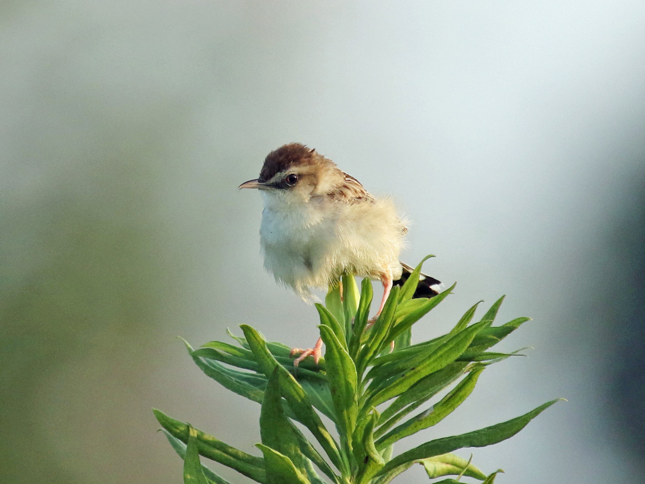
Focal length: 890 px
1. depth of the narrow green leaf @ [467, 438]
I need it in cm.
Approximately 26.2 cm.
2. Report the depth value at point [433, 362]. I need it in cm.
About 26.4 cm.
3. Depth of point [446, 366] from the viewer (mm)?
It's 263 mm away.
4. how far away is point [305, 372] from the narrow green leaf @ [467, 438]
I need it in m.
approx 0.056 m
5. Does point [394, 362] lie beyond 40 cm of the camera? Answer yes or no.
No
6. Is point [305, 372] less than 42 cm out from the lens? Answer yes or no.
Yes
